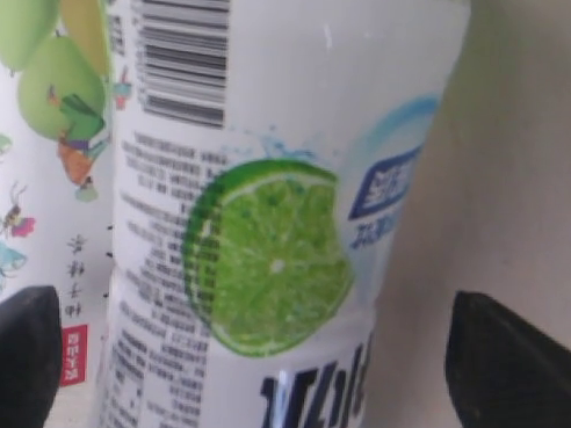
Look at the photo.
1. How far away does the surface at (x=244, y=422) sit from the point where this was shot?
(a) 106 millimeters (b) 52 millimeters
a
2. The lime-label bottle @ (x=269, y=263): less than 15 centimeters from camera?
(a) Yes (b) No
a
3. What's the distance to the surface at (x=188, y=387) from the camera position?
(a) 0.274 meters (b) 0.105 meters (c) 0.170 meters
b
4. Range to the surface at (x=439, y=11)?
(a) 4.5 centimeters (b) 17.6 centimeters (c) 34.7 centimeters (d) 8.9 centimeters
d
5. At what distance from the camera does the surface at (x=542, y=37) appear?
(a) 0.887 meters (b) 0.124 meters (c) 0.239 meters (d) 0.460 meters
b
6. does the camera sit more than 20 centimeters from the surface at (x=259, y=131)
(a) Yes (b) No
b
